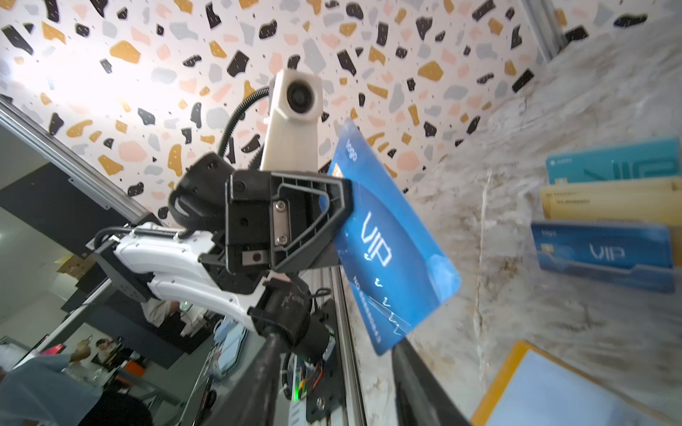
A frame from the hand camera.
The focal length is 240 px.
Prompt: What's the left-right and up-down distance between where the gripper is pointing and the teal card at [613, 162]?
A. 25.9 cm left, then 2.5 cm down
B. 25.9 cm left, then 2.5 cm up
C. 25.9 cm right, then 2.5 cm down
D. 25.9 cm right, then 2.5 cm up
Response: D.

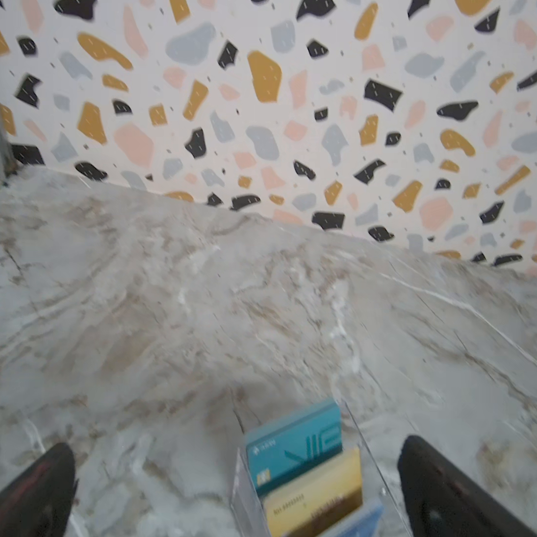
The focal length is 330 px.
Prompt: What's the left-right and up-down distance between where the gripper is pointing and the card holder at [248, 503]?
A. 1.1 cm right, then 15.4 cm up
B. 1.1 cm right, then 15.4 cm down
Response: B.

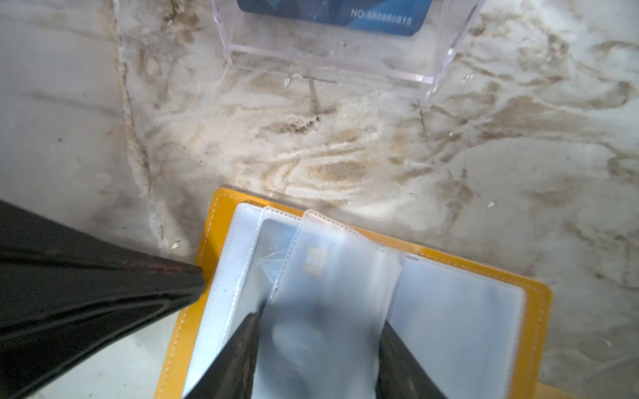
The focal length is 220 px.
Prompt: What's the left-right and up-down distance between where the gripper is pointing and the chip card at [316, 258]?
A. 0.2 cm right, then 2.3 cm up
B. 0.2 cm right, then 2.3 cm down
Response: A.

